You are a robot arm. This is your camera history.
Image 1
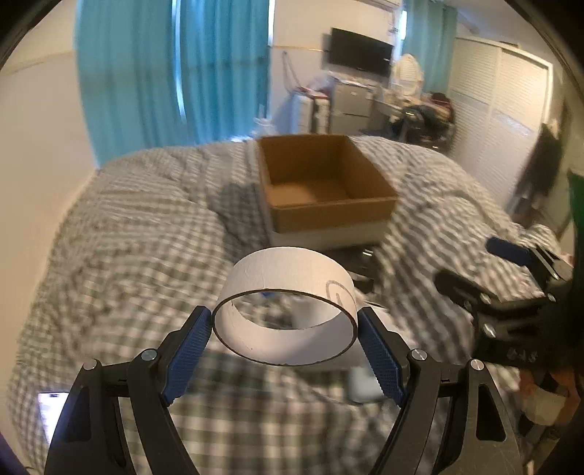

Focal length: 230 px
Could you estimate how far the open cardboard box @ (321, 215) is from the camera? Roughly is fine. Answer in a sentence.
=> From the lens, the open cardboard box @ (321, 215) is about 29 centimeters away.
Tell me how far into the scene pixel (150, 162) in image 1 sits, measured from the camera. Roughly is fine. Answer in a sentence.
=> Along the camera's viewing axis, pixel (150, 162) in image 1 is 52 centimeters out.
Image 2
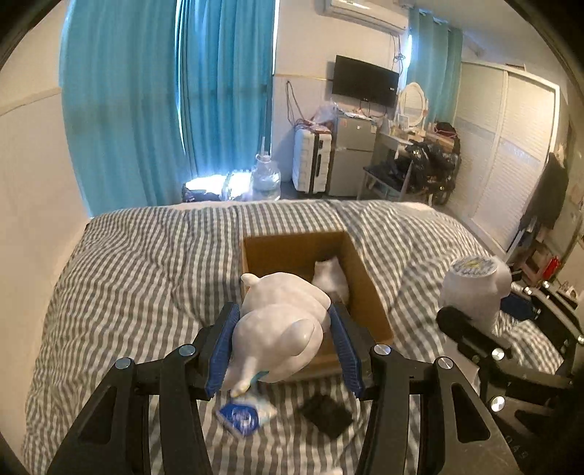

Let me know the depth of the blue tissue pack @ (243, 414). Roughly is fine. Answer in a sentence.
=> The photo places the blue tissue pack @ (243, 414) at a depth of 23 centimeters.
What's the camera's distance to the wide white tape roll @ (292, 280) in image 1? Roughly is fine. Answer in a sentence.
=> Seen from the camera, the wide white tape roll @ (292, 280) in image 1 lies at a depth of 9 centimeters.
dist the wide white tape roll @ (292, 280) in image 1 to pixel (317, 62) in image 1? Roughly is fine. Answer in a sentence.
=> The Euclidean distance from the wide white tape roll @ (292, 280) in image 1 to pixel (317, 62) in image 1 measures 249 centimeters.
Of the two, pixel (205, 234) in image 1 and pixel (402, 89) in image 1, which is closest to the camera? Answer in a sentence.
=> Looking at pixel (205, 234) in image 1 and pixel (402, 89) in image 1, what sits nearer the lens is pixel (205, 234) in image 1.
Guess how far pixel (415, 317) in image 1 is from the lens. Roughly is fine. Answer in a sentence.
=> Measured from the camera, pixel (415, 317) in image 1 is 23 centimeters away.
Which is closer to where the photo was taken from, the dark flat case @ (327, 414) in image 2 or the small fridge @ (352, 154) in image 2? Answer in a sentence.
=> The nearer to the camera, of the dark flat case @ (327, 414) in image 2 and the small fridge @ (352, 154) in image 2, is the dark flat case.
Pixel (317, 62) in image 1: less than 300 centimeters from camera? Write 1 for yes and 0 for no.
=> 1
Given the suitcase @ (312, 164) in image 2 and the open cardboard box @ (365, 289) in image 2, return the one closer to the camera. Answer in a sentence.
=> In the depth comparison of the suitcase @ (312, 164) in image 2 and the open cardboard box @ (365, 289) in image 2, the closer one is the open cardboard box.
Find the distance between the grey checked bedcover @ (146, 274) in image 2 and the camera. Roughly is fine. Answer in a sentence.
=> The z-distance from the camera to the grey checked bedcover @ (146, 274) in image 2 is 40 centimeters.
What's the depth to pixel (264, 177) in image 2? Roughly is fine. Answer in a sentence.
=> The photo places pixel (264, 177) in image 2 at a depth of 164 centimeters.
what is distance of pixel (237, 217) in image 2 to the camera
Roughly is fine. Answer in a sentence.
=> The distance from the camera to pixel (237, 217) in image 2 is 58 centimeters.
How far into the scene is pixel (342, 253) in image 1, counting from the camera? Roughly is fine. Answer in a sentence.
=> Pixel (342, 253) in image 1 sits 35 centimeters from the camera.
